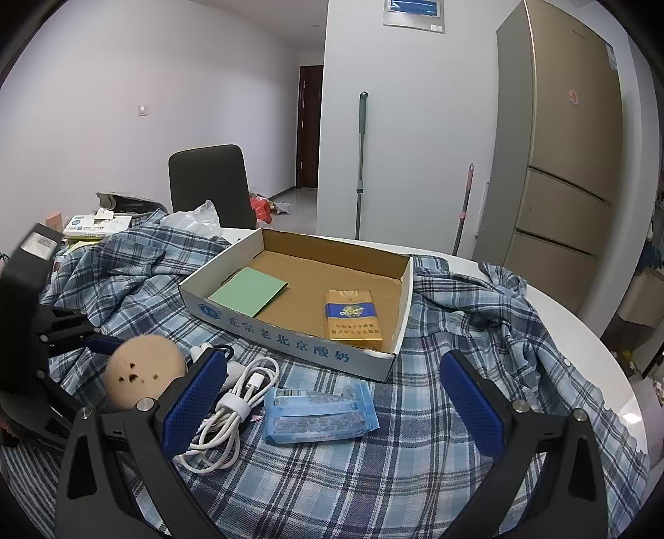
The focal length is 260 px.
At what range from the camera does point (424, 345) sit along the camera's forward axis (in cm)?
25.4

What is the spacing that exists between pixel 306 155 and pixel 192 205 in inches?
130.03

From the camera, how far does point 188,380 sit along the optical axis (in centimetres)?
7.9

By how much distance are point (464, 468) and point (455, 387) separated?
0.120 meters

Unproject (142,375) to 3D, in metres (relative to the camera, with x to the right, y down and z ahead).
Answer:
(-0.146, 0.076, 0.148)

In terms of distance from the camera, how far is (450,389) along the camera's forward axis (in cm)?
9.3

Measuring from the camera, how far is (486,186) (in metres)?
1.123

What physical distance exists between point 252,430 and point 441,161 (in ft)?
4.499

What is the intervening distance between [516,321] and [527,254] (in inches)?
31.88

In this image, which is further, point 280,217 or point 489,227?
point 280,217

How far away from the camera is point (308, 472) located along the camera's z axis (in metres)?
0.138

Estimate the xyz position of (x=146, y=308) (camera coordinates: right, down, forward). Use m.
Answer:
(-0.230, 0.040, 0.257)

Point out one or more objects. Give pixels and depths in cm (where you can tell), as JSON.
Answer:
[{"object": "fridge", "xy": [560, 166]}, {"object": "plastic bag", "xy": [195, 220], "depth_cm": 43.0}, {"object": "shallow cardboard box", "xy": [291, 336], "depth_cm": 21.7}, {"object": "round white table", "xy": [581, 328]}, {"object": "black chair", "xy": [212, 187], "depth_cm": 98.2}, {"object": "coiled white cable", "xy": [231, 415]}]

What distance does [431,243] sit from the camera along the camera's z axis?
1.369 metres

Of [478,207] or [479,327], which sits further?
[478,207]

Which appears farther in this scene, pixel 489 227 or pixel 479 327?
pixel 489 227

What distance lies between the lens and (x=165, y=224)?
39.2 centimetres

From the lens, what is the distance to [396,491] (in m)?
0.125
